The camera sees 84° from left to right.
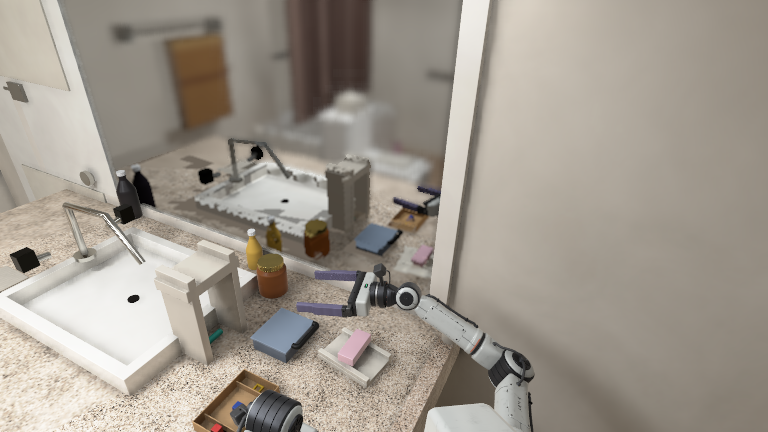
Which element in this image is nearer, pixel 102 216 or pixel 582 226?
pixel 582 226

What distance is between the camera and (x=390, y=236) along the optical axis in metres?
1.335

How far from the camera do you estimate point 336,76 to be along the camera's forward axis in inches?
46.20

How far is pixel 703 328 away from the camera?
1037 millimetres

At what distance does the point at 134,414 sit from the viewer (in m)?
1.075

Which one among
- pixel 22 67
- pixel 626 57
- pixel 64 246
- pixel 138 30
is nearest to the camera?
pixel 626 57

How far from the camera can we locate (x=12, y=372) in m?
1.171

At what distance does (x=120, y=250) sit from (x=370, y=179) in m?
1.083

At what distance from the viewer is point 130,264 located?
1593 millimetres

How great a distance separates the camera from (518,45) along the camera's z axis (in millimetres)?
949

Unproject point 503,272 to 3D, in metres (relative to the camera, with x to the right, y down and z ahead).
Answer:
(0.344, 0.163, 1.224)

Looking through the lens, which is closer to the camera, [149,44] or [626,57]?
[626,57]

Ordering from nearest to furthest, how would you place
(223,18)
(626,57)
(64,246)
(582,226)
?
(626,57)
(582,226)
(223,18)
(64,246)

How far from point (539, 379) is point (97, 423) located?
1.230 m

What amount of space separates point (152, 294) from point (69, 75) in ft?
3.249

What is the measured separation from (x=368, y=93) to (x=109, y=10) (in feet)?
3.353

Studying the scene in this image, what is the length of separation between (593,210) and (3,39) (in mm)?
2362

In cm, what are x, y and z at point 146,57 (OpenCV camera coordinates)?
(-82.6, -55.1, 147.8)

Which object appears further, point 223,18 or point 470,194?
point 223,18

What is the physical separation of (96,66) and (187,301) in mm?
1126

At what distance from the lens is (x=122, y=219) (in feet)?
5.219

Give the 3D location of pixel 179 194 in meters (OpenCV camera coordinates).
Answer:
(-0.837, -0.088, 1.740)

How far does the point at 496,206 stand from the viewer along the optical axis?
1.144 metres
